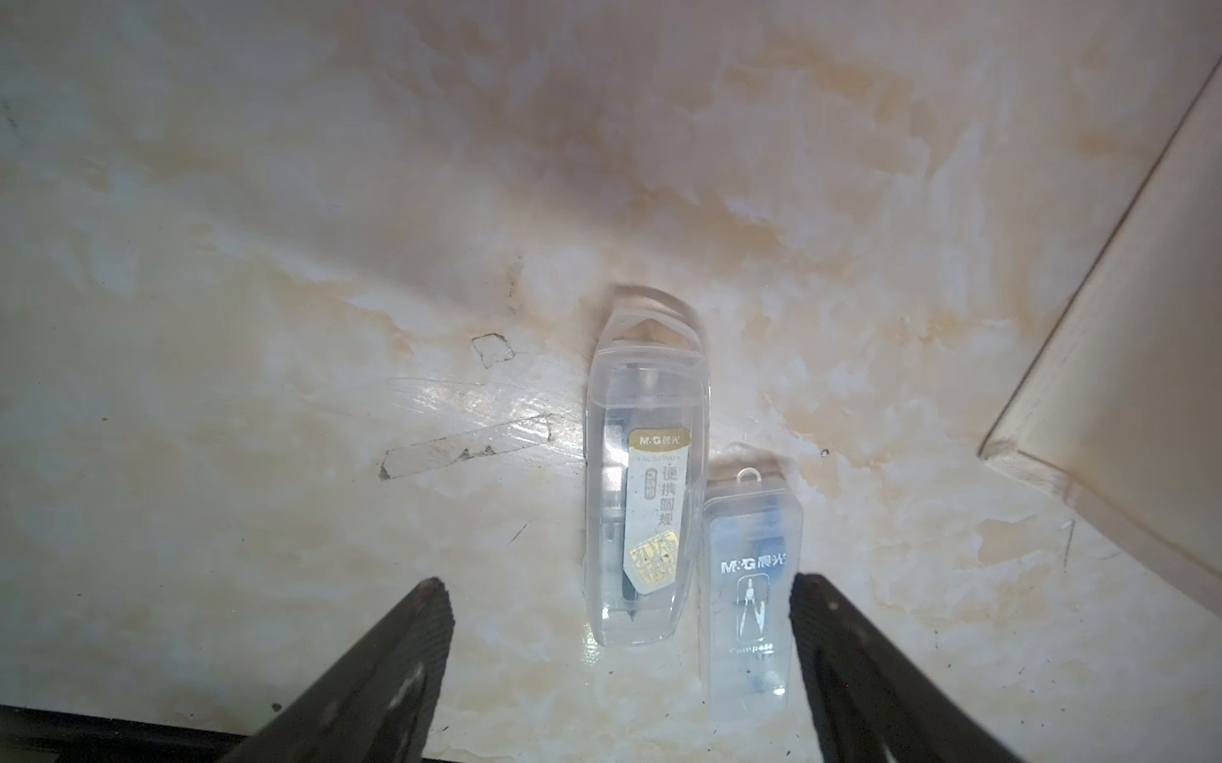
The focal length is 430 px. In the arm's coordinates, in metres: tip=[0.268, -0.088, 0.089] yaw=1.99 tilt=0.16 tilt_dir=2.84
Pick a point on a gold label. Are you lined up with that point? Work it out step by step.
Gold label: at (645, 508)
Where the gripper would land: (595, 453)
Offset right in the image: about 0.018 m
Offset up in the image: about -0.022 m
Image right, in the arm's axes = (cos(yaw), sin(yaw)) = (cos(1.99), sin(1.99)) = (-0.407, 0.913)
Image up, in the arm's axes = (-sin(yaw), cos(yaw)) = (-0.913, -0.407)
Move = offset right * image right + offset up * image up = 0.018 * (-0.407, 0.913) + (-0.022) * (-0.913, -0.407) = (0.013, 0.025) m
Goal = tip + move = (0.268, -0.088) + (0.013, 0.025) = (0.281, -0.063) m
Distance to move = sqrt(0.013^2 + 0.025^2) = 0.028 m
Lined up (within 0.02 m)? 0.028 >= 0.02, so no
